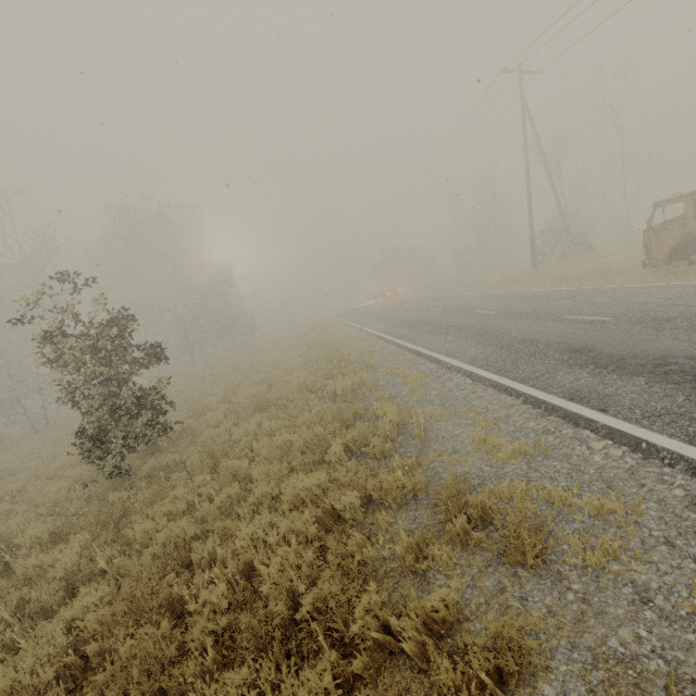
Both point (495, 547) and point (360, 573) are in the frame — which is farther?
point (360, 573)

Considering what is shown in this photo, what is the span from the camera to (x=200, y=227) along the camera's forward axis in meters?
32.8

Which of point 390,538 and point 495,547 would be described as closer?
point 495,547

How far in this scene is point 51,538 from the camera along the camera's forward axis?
21.9 ft

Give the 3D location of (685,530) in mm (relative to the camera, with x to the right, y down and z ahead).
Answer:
(3100, 1673, 3195)

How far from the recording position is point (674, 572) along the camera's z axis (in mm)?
2877

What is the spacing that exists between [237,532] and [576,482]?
4.28 metres

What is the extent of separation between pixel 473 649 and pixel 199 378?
20.3 metres

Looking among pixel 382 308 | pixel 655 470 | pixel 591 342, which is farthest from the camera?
pixel 382 308

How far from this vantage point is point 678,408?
4598mm

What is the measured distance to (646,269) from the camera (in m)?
13.8

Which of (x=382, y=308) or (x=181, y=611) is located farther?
(x=382, y=308)

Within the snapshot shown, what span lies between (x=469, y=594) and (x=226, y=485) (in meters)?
4.57

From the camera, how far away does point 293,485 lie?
17.4ft

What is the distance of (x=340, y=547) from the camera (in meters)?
4.24

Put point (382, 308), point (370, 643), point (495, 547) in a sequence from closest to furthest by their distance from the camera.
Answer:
1. point (370, 643)
2. point (495, 547)
3. point (382, 308)

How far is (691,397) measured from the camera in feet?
15.4

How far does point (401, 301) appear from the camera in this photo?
2936 centimetres

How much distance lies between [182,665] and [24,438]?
70.2ft

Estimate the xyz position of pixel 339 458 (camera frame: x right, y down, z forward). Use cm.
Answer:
(-15, 199, 628)
